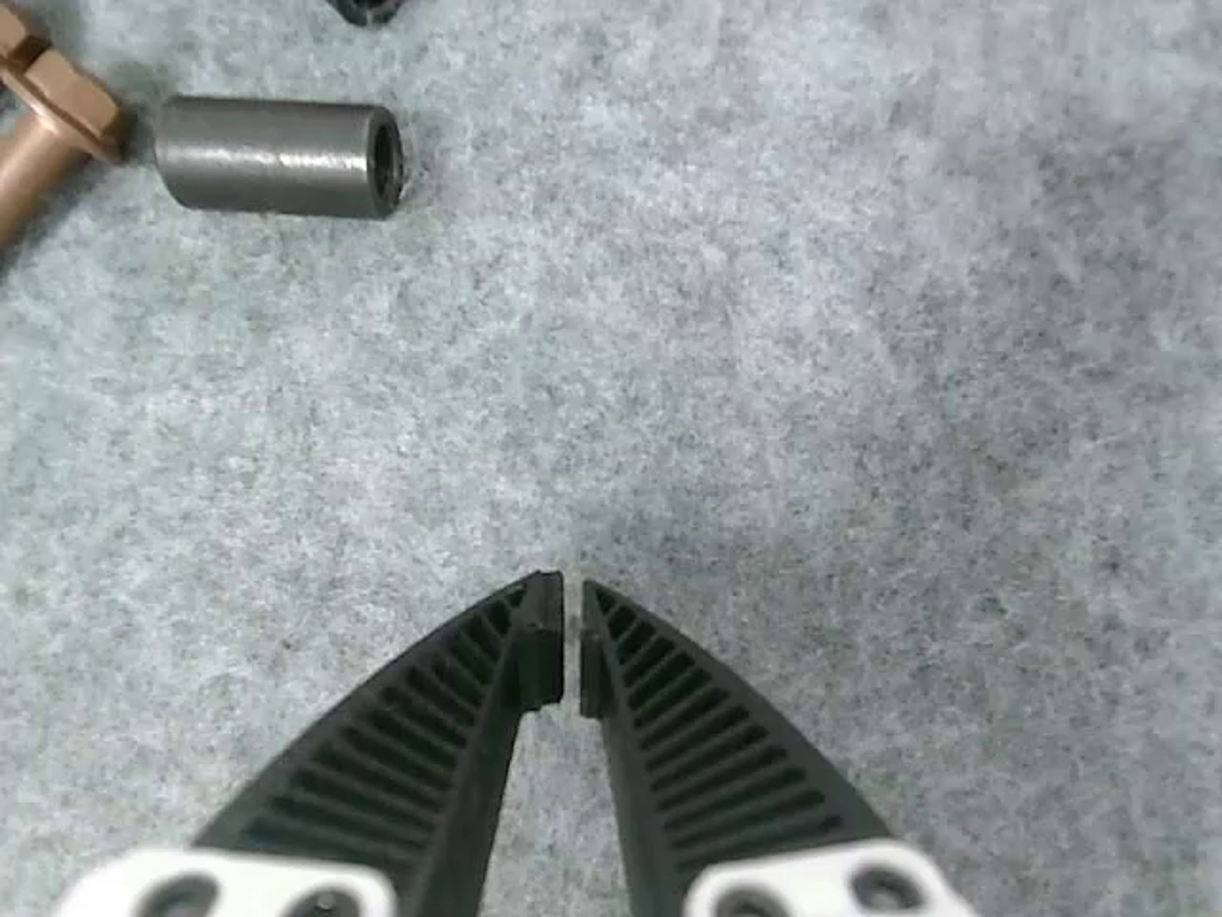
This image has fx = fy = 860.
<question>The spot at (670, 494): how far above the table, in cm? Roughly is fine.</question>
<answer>Relative to the table, the height of the spot at (670, 494) is 0 cm.</answer>
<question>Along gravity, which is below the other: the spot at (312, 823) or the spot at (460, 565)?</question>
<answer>Of the spot at (312, 823) and the spot at (460, 565), the spot at (460, 565) is lower.</answer>
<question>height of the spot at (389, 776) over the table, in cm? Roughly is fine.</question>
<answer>Measured up from the table, the spot at (389, 776) is at 5 cm.</answer>
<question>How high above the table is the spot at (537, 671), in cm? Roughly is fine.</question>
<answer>Relative to the table, the height of the spot at (537, 671) is 2 cm.</answer>
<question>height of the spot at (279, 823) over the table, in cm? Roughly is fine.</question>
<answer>The spot at (279, 823) is 6 cm above the table.</answer>
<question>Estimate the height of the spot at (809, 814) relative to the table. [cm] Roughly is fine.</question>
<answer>The spot at (809, 814) is 5 cm above the table.</answer>
